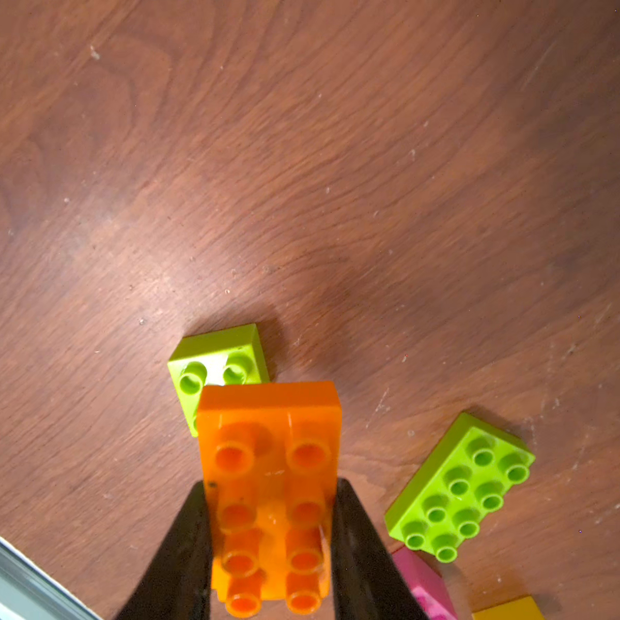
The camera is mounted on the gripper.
If you cut the picture in two and binned the half with the lime-green brick @ (480, 461), which half, left or right, did you bin? right
Of the lego @ (218, 358) or the lime-green brick @ (480, 461), which one would someone be wrong to call the one on the left in this photo? the lime-green brick
